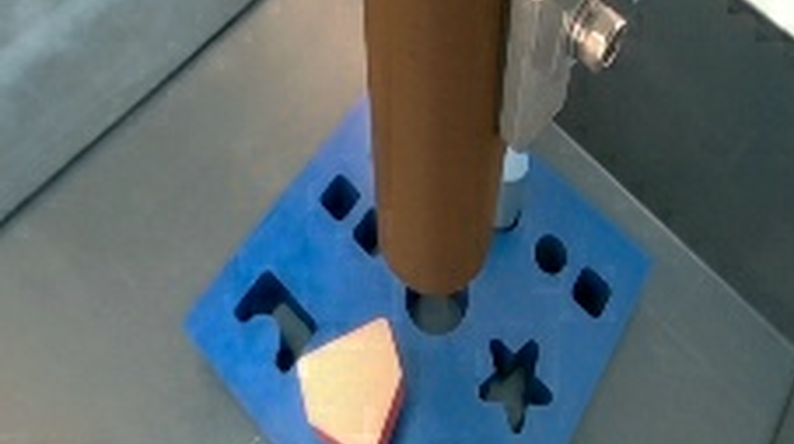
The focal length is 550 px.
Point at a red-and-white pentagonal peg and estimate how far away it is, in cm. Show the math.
Pixel: (351, 386)
Endpoints: (306, 410), (404, 386)
Size in the image = sqrt((404 - 306)^2 + (410 - 386)^2) = 101 px
Real size ≈ 5.3 cm
Depth = focal length * real size / size in the image = 550 * 5.3 / 101 = 28.9 cm
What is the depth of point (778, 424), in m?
0.388
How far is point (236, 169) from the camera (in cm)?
45.9
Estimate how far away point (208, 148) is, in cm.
46.6
